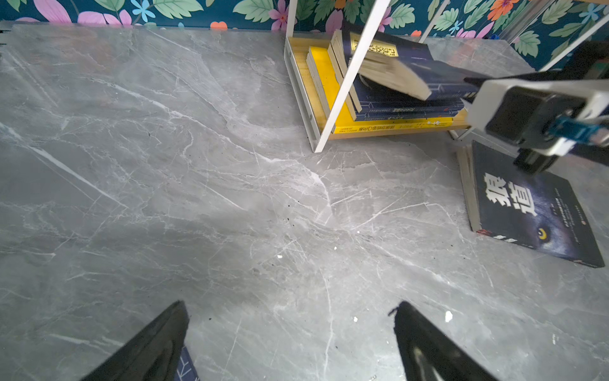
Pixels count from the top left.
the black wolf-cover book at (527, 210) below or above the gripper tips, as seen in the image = above
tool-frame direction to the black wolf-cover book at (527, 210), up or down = down
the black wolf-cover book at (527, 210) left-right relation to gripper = right
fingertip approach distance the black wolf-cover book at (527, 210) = 0.225 m
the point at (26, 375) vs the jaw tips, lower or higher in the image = lower
